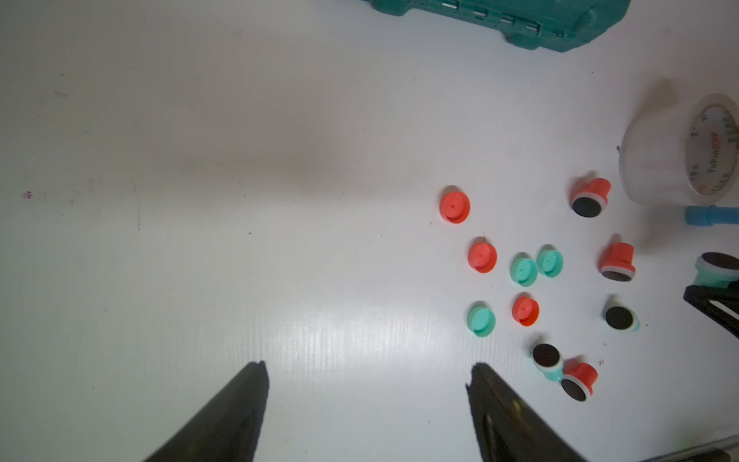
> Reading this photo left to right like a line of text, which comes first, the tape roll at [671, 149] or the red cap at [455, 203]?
the red cap
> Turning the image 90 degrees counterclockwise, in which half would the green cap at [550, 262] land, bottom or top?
top
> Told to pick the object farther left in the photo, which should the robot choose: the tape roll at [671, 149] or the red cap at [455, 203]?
the red cap
